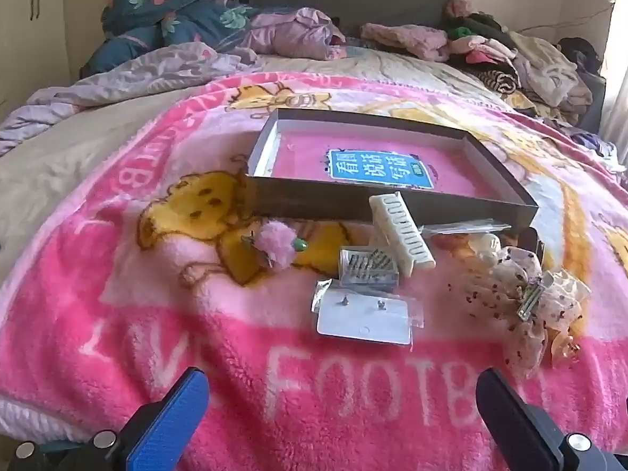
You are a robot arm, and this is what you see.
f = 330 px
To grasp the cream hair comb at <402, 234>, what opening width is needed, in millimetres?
29 mm
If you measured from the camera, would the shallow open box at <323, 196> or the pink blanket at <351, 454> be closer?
the pink blanket
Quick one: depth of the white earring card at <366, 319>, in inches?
8.9 in
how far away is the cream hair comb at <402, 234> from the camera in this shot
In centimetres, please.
25.4 cm
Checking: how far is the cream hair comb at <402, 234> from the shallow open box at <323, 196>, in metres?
0.079 m
